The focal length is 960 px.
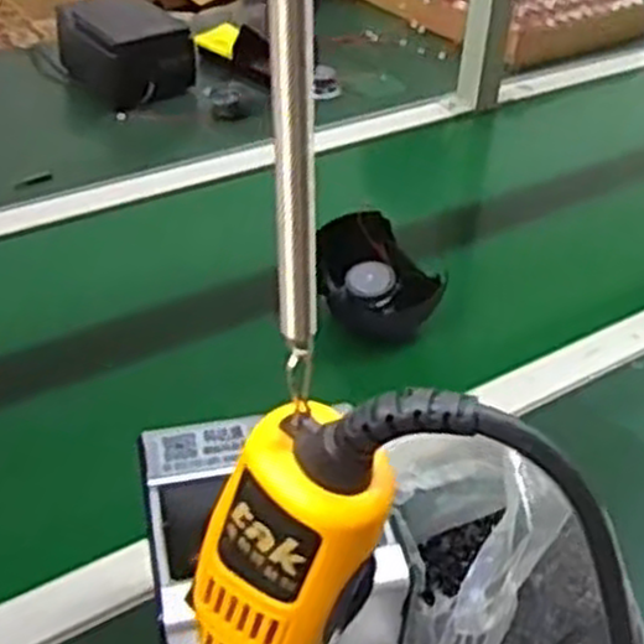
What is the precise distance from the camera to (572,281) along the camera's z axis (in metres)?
1.28

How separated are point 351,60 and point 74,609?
854 mm

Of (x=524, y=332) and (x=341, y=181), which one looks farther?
(x=341, y=181)

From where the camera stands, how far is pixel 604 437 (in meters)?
0.75

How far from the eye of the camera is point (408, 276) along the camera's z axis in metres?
0.81

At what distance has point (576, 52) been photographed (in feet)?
4.56

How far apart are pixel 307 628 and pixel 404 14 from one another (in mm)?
1240

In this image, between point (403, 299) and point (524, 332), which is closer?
point (403, 299)

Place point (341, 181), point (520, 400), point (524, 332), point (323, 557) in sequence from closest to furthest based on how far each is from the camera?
point (323, 557) → point (520, 400) → point (524, 332) → point (341, 181)

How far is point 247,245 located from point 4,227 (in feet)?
0.94

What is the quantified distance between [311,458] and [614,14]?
1.33 m

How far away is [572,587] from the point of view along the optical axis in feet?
1.78

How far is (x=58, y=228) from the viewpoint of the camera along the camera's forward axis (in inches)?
40.71

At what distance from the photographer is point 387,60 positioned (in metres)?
1.27

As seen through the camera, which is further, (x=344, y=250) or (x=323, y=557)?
(x=344, y=250)

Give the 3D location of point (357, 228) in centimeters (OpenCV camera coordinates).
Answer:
(3.2, -8.4, 85.5)

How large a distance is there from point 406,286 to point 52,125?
652 millimetres

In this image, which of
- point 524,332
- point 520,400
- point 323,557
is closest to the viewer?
point 323,557

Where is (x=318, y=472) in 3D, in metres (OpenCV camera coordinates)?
(0.000, 0.036, 0.232)

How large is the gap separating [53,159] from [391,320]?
655 millimetres

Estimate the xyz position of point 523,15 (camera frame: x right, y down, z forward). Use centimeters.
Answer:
(27.6, -42.0, 127.7)

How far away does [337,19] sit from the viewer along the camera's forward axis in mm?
1588

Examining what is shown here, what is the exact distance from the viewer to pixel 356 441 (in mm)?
223
